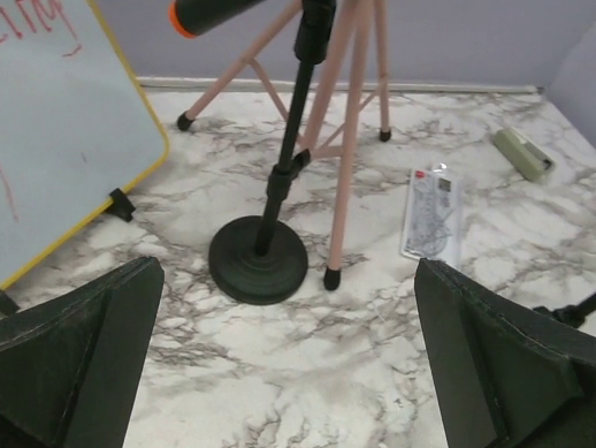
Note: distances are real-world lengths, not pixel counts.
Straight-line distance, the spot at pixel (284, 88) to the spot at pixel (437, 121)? Around 26.9 cm.
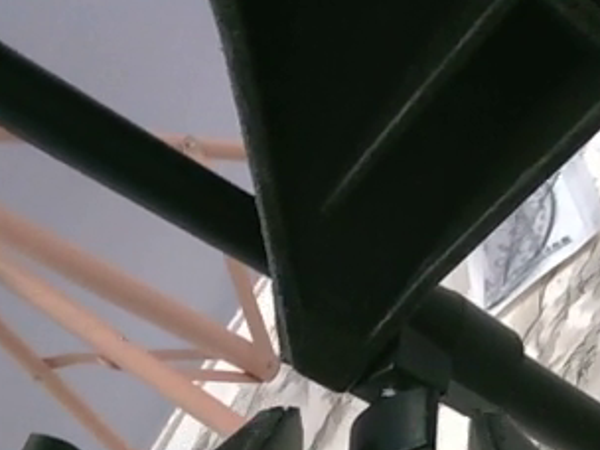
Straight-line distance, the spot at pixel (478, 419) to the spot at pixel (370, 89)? Around 5.8 cm.
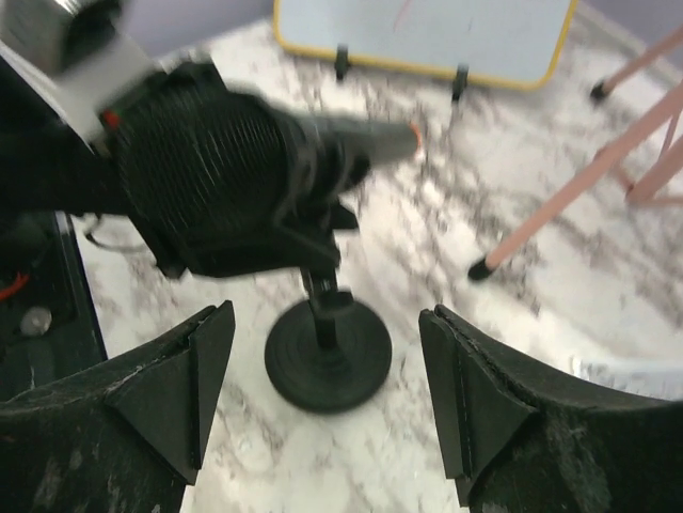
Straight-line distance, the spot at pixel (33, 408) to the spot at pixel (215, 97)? Around 10.3 cm.
